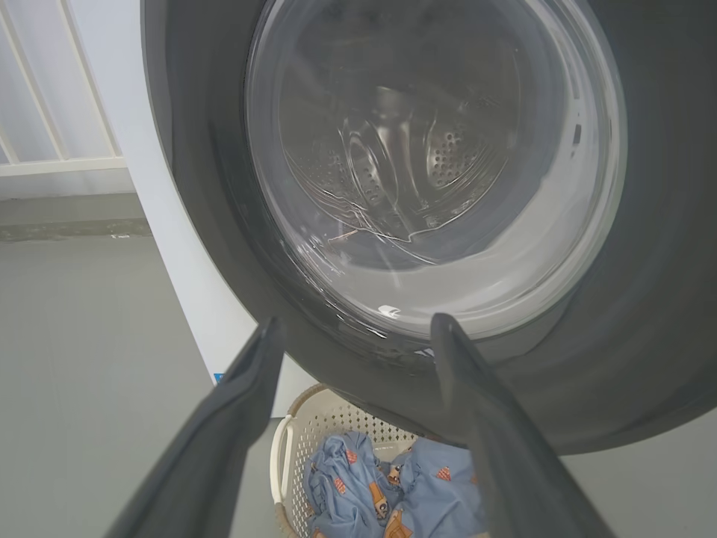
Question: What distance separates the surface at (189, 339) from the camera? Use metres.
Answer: 0.808 m

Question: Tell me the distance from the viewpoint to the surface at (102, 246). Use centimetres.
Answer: 117.3 cm

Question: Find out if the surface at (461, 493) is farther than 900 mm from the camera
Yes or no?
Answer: no

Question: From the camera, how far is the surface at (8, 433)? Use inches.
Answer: 25.1 in

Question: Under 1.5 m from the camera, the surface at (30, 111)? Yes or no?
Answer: yes

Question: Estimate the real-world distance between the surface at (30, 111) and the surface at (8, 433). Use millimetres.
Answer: 912 mm

